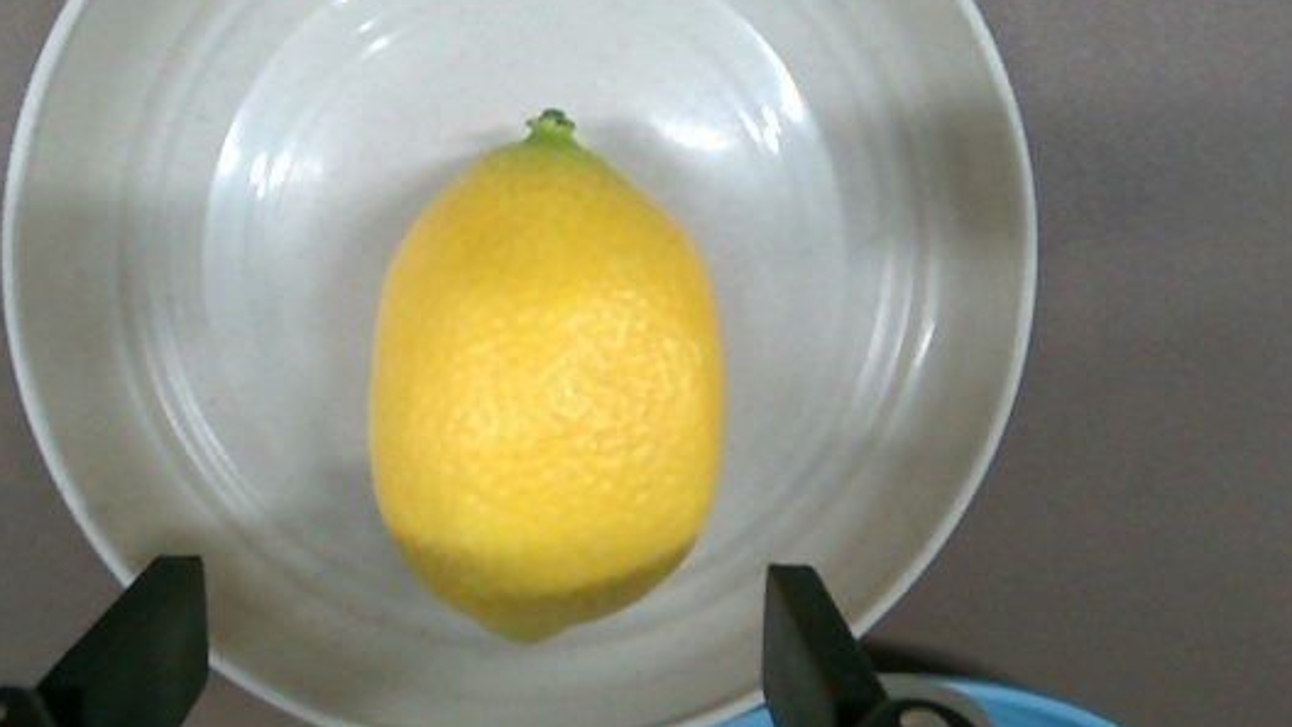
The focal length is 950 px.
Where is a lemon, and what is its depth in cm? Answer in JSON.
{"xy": [544, 385], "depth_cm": 14.3}
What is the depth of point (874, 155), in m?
0.196
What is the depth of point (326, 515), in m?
0.200
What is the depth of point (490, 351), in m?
0.144
